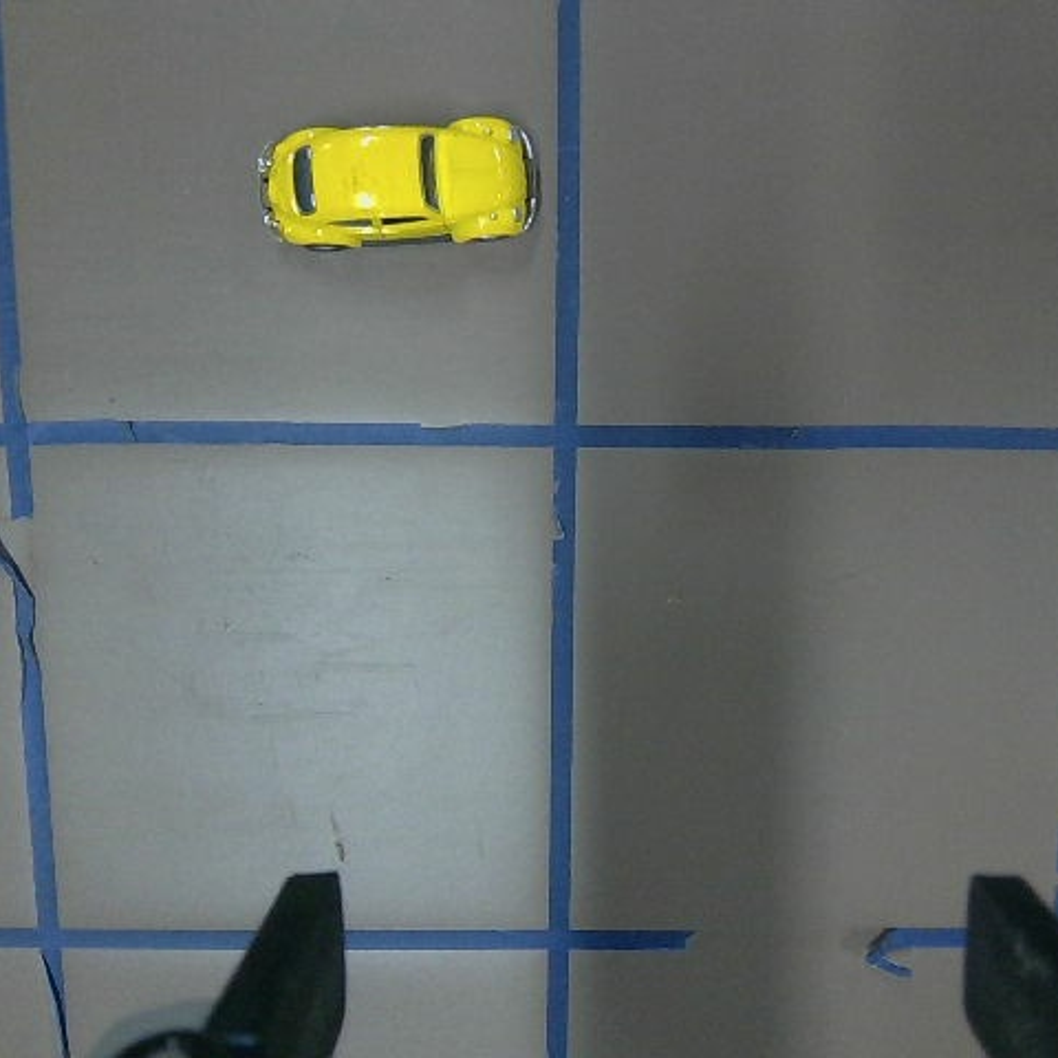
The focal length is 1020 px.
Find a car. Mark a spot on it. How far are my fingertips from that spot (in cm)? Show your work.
Where the fingertips would meet: at (646, 898), depth ≈ 16.0 cm
Car: at (373, 186), depth ≈ 40.6 cm
Ahead = object depth - fingertip depth = 40.6 - 16.0 = 24.6 cm
Right of the fingertips ≈ -9.1 cm
Down from the fingertips ≈ -19.4 cm
Straight-line distance = sqrt(ahead^2 + right^2 + down^2) = sqrt(24.6^2 + (-9.1)^2 + (-19.4)^2) = 32.6 cm
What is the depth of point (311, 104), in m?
0.429
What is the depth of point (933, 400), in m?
0.452
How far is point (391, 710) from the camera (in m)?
0.467
